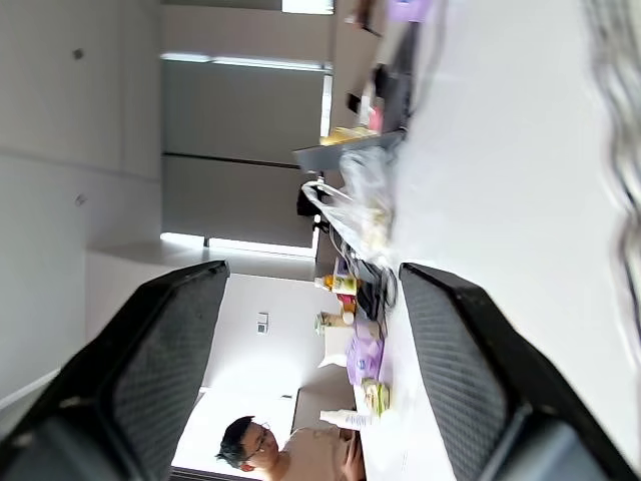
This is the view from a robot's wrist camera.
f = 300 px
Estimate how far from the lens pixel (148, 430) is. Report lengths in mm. Pixel (148, 430) sits about 60 mm away.
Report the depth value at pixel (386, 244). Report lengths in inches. Maybe 28.7 in.
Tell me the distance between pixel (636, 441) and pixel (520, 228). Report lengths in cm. Straight line: 15.3 cm.
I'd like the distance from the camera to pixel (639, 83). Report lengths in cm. That's 14.8 cm.
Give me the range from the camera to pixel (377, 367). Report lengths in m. Pixel (377, 367) sits about 0.669 m away.
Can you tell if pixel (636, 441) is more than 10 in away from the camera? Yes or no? no
